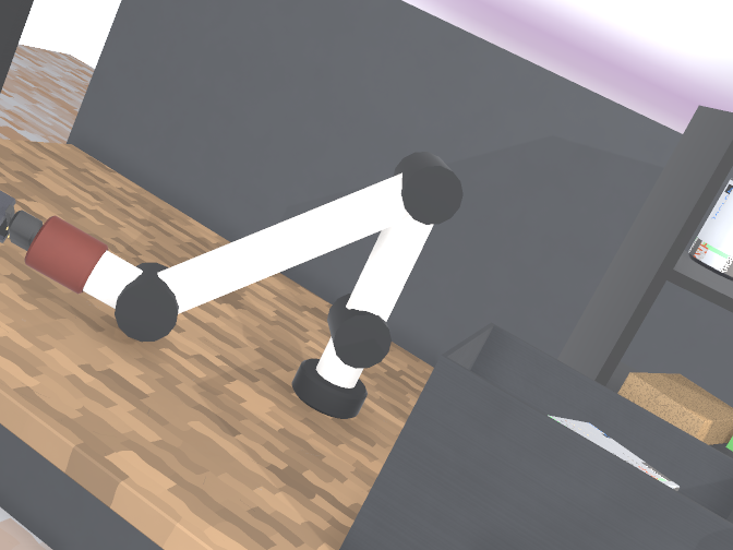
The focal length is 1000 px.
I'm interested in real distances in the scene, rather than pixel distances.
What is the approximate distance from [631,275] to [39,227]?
67.3 centimetres

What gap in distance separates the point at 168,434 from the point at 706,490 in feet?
1.762

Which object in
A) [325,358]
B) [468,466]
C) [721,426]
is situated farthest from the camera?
[325,358]

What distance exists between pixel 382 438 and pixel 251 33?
0.772m

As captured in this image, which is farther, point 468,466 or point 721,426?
point 721,426

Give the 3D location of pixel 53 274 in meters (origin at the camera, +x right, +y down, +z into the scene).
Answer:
(-0.349, -0.001, 1.108)

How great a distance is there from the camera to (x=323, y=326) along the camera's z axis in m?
1.514

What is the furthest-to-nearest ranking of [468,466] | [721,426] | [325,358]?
[325,358] > [721,426] > [468,466]

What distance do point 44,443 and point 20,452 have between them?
43.00 inches

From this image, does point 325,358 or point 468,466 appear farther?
point 325,358

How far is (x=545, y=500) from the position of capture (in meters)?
0.853

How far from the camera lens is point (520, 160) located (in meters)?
1.498

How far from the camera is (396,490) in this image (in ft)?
2.948

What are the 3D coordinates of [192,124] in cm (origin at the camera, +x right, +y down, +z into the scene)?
(-30.0, -25.9, 171.7)

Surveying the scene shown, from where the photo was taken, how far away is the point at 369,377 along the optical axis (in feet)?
4.605

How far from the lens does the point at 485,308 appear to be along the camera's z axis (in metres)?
1.534

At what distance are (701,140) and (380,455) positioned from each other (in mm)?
519

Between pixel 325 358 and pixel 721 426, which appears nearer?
pixel 721 426

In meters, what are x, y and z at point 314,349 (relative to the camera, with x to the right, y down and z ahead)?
(-0.073, 0.105, 1.406)

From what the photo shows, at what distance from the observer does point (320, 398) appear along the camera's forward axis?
1206 millimetres

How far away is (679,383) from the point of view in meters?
1.210

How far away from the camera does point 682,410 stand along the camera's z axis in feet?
3.641

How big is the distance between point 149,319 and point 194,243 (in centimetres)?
50.2
